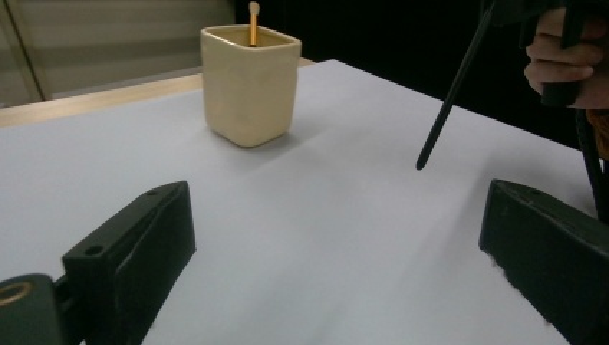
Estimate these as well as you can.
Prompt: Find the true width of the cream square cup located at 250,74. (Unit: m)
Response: 0.10 m

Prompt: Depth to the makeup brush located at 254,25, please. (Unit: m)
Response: 0.35 m

